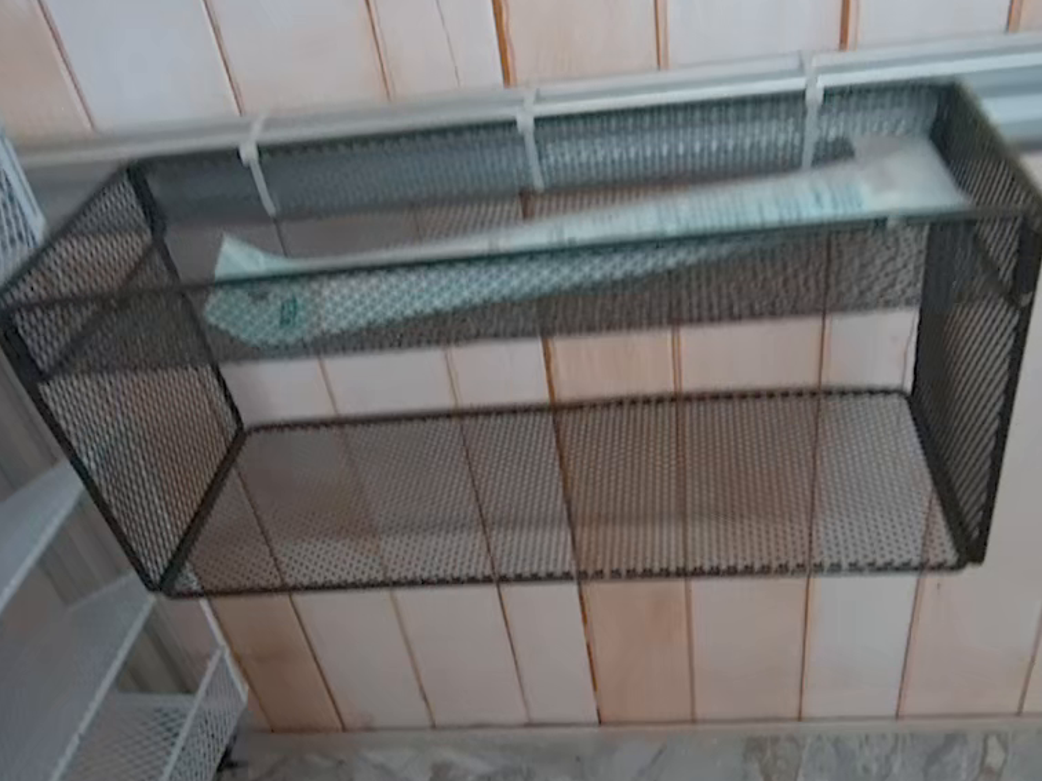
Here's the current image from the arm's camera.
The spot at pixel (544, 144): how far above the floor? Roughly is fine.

Its height is 37 cm.

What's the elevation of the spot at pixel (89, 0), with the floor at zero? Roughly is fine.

Its height is 43 cm.

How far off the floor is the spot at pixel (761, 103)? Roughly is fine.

Its height is 38 cm.

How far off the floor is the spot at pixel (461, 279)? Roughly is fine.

Its height is 37 cm.

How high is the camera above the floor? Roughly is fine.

The camera is at 51 cm.

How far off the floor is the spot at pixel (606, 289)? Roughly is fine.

It's 36 cm up.

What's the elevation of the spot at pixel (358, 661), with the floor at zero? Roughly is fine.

Its height is 5 cm.

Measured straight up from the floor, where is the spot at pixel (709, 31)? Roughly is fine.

It's 39 cm up.

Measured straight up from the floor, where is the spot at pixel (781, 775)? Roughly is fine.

It's 0 cm up.

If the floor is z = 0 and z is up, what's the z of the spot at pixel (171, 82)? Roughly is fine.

Its height is 39 cm.

